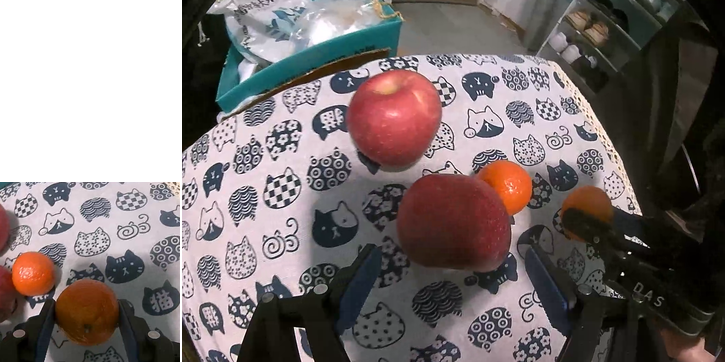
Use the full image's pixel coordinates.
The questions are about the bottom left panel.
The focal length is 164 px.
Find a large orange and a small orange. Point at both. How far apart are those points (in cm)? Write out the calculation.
Large orange: pixel (87, 311), depth ≈ 9.3 cm
Small orange: pixel (33, 273), depth ≈ 14.8 cm
Offset across the image ≈ 5.3 cm
Depth offset = 14.8 - 9.3 = 5.5 cm
Total distance = √(offset across the image² + depth offset²) = √(5.3² + 5.5²) = 7.6 cm
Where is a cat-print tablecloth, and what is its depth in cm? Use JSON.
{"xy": [172, 239], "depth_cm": 15.5}
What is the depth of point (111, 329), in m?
0.10
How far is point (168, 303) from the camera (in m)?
0.14
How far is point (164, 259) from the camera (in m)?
0.15
